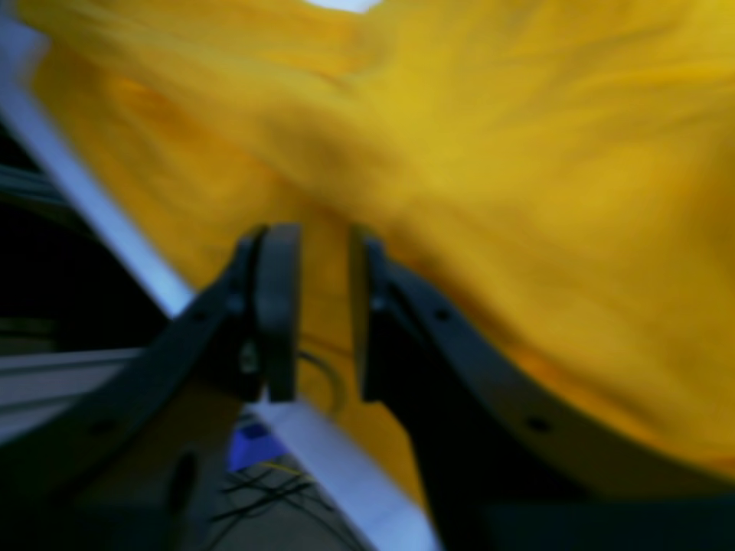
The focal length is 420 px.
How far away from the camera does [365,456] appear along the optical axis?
21.2cm

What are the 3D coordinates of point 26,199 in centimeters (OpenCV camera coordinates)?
(-75.0, -16.8, 84.2)

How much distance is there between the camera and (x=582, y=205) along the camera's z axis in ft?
0.598

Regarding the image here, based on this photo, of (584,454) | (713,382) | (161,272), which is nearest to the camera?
(584,454)

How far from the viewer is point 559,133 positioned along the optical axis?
0.192 m

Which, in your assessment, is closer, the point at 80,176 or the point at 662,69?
the point at 662,69

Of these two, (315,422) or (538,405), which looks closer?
(538,405)

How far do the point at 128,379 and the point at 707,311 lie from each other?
19.5 centimetres

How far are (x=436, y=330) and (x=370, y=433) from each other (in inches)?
5.81

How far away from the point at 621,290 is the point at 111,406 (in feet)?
0.599

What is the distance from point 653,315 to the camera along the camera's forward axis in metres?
0.174

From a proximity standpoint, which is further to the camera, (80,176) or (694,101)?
(80,176)

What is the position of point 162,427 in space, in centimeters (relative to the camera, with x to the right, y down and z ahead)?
(-3.0, 2.2, 5.9)

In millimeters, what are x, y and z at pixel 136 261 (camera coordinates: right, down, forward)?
(-177, -11, 303)

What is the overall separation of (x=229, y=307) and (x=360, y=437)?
0.489ft

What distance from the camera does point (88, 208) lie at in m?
0.343

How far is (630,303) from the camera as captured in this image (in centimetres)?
17.6

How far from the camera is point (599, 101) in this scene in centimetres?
18.9

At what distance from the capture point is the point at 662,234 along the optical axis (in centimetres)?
17.6

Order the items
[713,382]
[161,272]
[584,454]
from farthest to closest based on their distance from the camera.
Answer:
1. [161,272]
2. [713,382]
3. [584,454]

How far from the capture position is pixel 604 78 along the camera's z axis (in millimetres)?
190

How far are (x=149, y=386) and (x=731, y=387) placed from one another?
0.642ft

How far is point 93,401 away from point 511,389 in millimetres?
63
